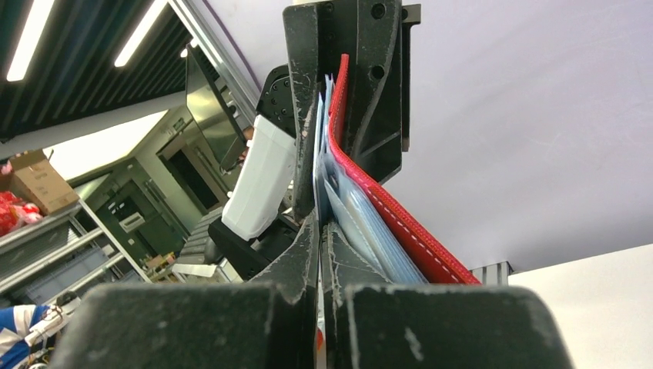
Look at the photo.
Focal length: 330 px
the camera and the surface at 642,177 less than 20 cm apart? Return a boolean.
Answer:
false
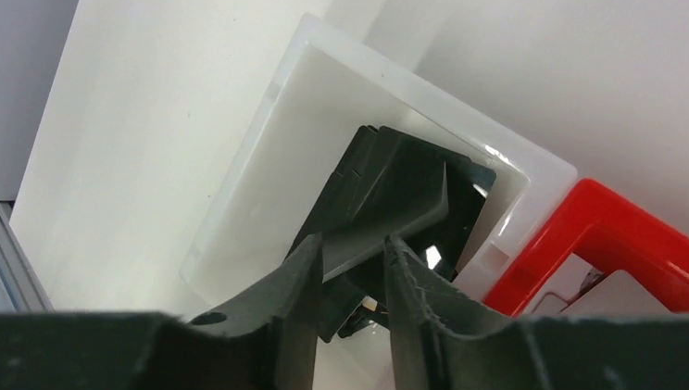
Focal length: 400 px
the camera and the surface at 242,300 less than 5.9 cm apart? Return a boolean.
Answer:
false
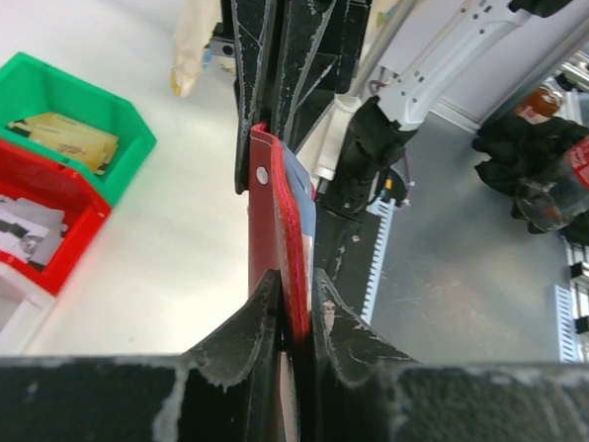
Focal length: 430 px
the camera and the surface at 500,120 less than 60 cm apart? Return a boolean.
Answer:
false
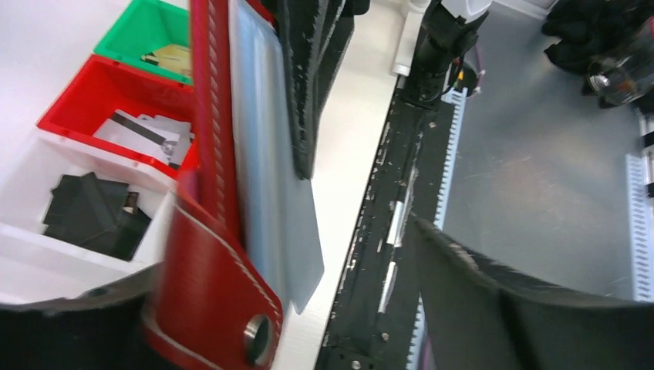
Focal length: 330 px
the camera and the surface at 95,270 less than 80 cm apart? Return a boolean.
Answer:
true
